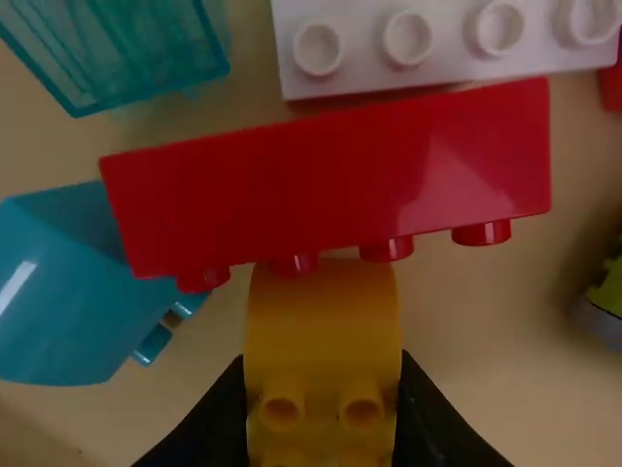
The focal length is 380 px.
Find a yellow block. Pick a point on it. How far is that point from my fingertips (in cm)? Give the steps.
Where the fingertips would meet: at (321, 375), depth ≈ 9.5 cm
Yellow block: at (323, 347), depth ≈ 7.3 cm
Ahead = object depth − fingertip depth = 7.3 − 9.5 = -2.2 cm
Right of the fingertips ≈ 0.0 cm
Down from the fingertips ≈ -1.3 cm
Distance = √(ahead² + right² + down²) = √((-2.2)² + 0.0² + (-1.3)²) = 2.6 cm
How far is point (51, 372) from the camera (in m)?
0.07
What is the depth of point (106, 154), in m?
0.09
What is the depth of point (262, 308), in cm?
7.6
